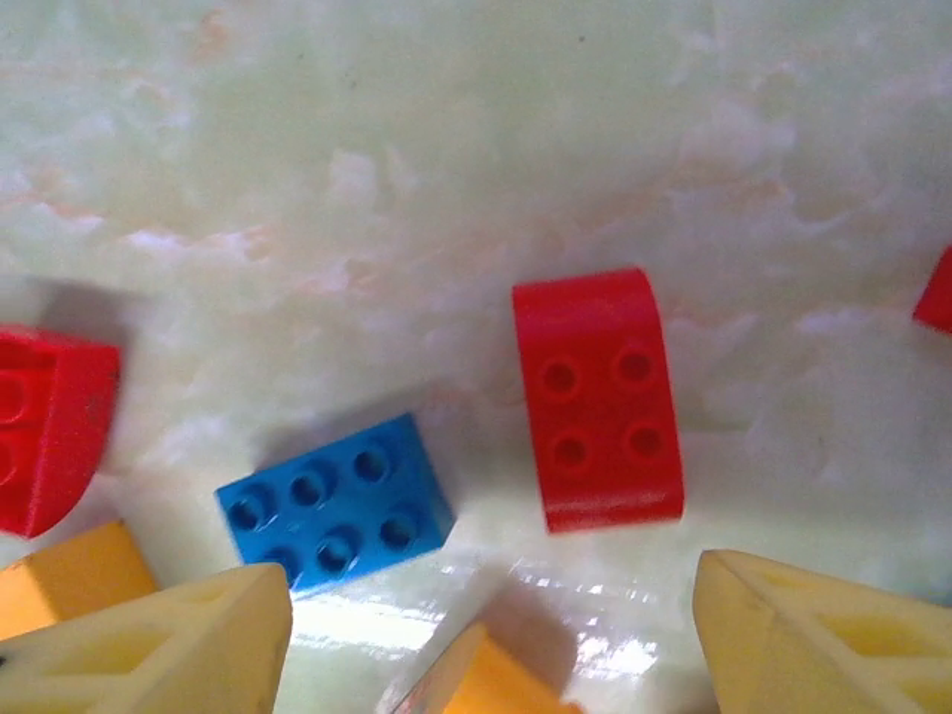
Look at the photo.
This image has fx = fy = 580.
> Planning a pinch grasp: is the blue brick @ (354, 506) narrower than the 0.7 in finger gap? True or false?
false
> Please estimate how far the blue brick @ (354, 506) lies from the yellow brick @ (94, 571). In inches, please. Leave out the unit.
2.8
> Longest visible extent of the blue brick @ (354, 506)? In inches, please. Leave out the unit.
1.9
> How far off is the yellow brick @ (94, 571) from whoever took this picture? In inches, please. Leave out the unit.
5.7
